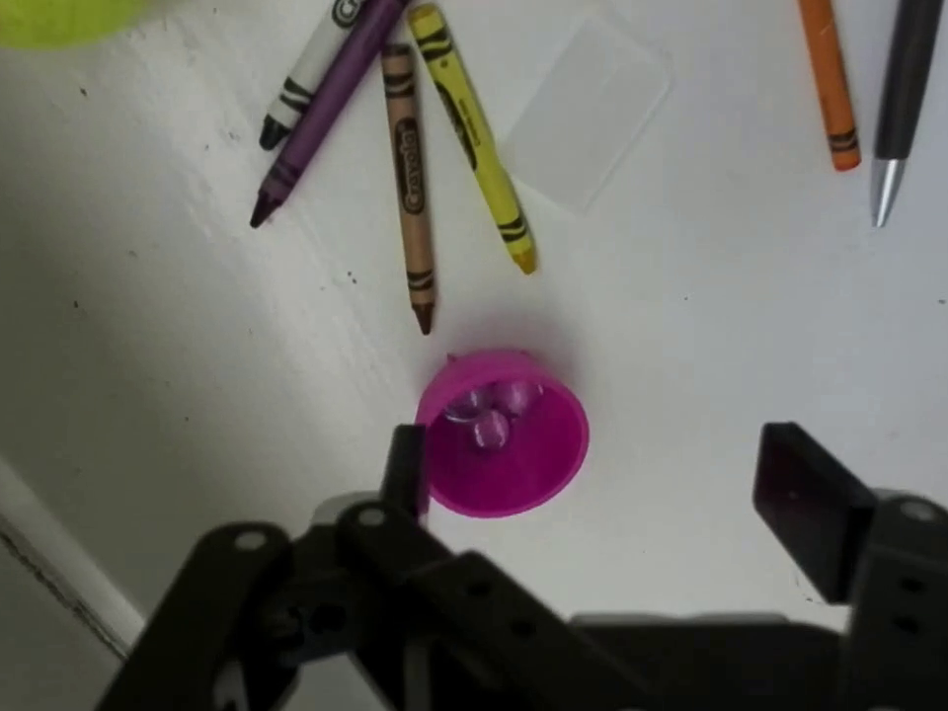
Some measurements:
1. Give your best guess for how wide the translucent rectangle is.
1.4 in
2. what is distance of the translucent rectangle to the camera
8.8 in
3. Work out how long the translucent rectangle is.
2.0 in
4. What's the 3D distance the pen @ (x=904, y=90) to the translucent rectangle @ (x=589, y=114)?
4.0 in
